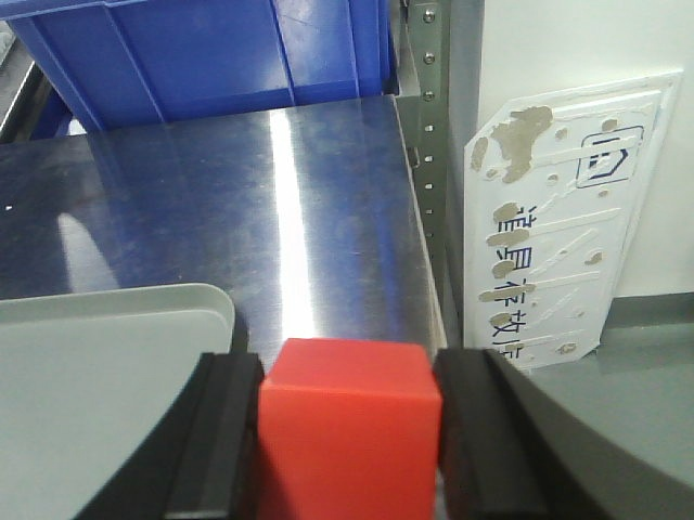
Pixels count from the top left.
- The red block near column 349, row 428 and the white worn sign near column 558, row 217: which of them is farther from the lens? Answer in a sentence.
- Ranking the red block near column 349, row 428 and the white worn sign near column 558, row 217 by depth, the farther comes out as the white worn sign.
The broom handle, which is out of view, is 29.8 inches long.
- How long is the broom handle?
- The broom handle is 29.8 inches long.
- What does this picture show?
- A gripper with dark fingers is at a red block above a shiny metal surface, with a grey tray, a blue plastic bin and a worn white sign nearby.
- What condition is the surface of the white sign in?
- It is worn, with patches peeled or scraped off.
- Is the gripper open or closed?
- Closed around the red block
